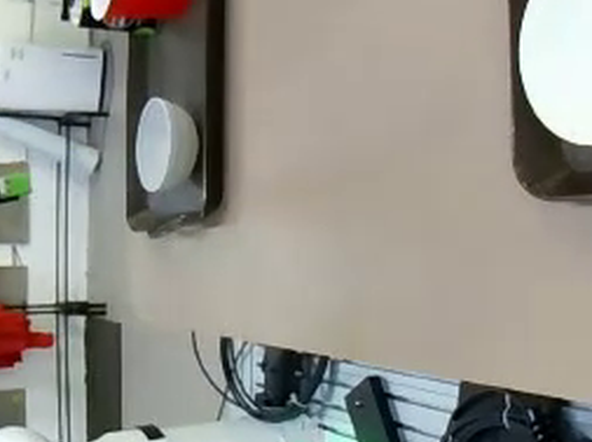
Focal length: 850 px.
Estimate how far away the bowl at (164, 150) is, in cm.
104.6
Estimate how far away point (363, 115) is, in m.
0.709
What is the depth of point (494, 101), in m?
0.574
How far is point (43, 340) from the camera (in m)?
4.150
